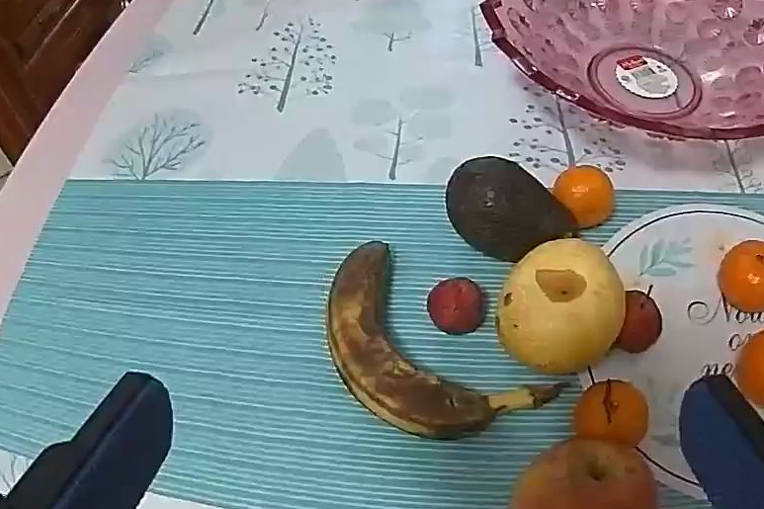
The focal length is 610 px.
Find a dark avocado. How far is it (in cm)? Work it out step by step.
Position in the image: (501, 209)
Endpoints: (471, 245), (537, 179)
Size in the image = sqrt((537 - 471)^2 + (245 - 179)^2) = 93 px
Real size ≈ 5.5 cm
Depth = focal length * real size / size in the image = 610 * 5.5 / 93 = 36.1 cm
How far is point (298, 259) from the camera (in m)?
0.388
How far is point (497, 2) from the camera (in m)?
0.449
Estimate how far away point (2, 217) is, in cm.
43.2
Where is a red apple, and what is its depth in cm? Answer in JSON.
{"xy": [583, 507], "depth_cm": 23.0}
